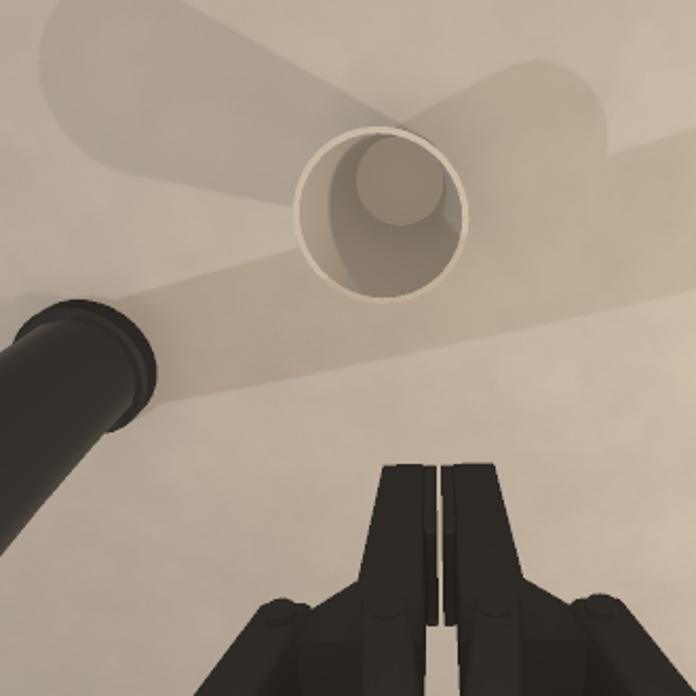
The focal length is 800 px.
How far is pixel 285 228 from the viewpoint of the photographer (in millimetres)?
508

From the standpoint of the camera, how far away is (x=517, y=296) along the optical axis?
19.70 inches

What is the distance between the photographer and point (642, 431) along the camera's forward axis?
520 mm

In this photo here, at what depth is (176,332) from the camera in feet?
1.781

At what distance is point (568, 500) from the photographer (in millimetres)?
546

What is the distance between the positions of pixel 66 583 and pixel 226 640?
0.129m

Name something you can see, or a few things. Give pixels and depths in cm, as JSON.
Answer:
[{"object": "cup", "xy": [380, 214], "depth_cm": 49.1}]

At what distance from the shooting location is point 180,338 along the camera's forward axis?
54.4cm

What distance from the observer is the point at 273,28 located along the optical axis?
0.469 meters

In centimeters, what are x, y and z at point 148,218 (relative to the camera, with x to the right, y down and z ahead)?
(-12.2, -7.9, 51.8)

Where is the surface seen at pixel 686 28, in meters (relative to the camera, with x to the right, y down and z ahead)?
(0.186, -0.176, 0.435)

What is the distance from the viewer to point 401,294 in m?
0.394
